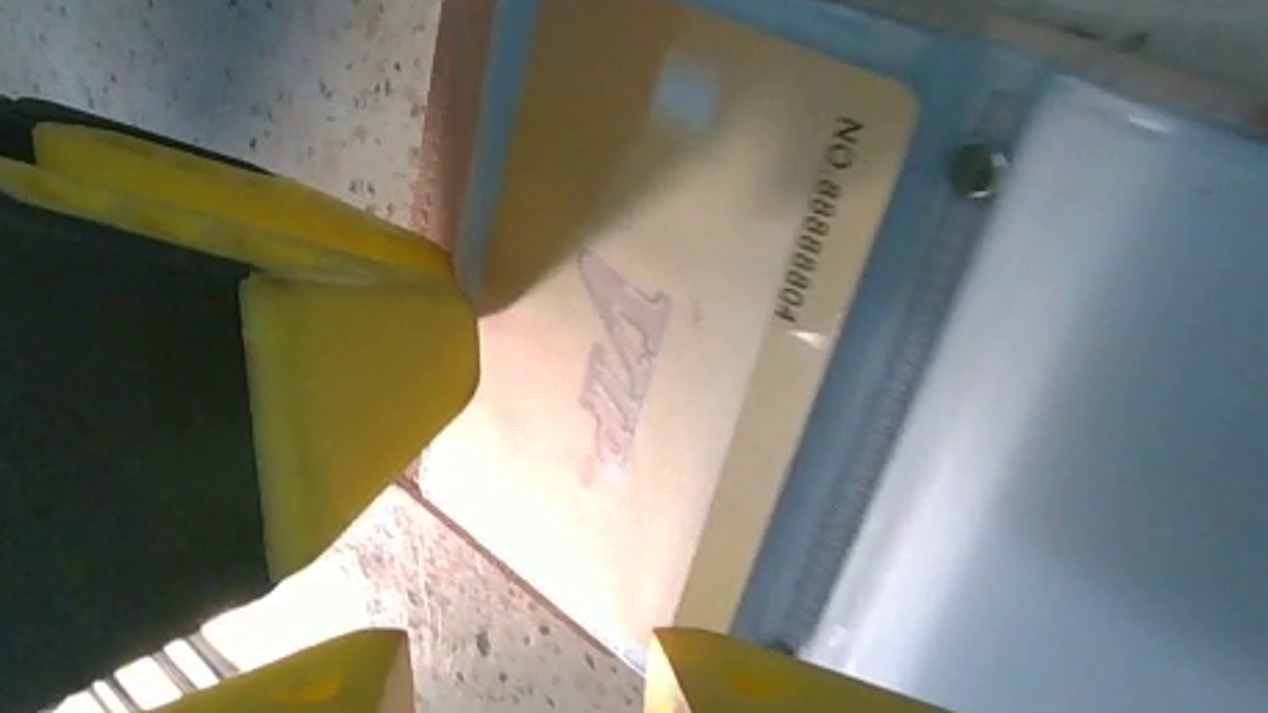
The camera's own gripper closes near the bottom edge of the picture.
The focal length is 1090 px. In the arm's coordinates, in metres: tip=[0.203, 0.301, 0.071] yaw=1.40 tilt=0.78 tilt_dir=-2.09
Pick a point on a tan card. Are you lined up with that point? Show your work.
Tan card: pixel (703, 165)
Going straight down, the gripper lands at: (814, 502)
Error right in the image: about -0.016 m
Error up in the image: about 0.039 m
Image right, in the arm's axes = (cos(yaw), sin(yaw)) = (cos(1.40), sin(1.40)) = (0.170, 0.985)
Image up, in the arm's axes = (-sin(yaw), cos(yaw)) = (-0.985, 0.170)
Move = error right * image right + error up * image up = -0.016 * (0.170, 0.985) + 0.039 * (-0.985, 0.170) = (-0.041, -0.009) m
Goal = tip + move = (0.203, 0.301) + (-0.041, -0.009) = (0.162, 0.292) m
Length of the move = sqrt((-0.041)^2 + (-0.009)^2) = 0.042 m
Lined up (within 0.02 m)? 0.042 >= 0.02, so no
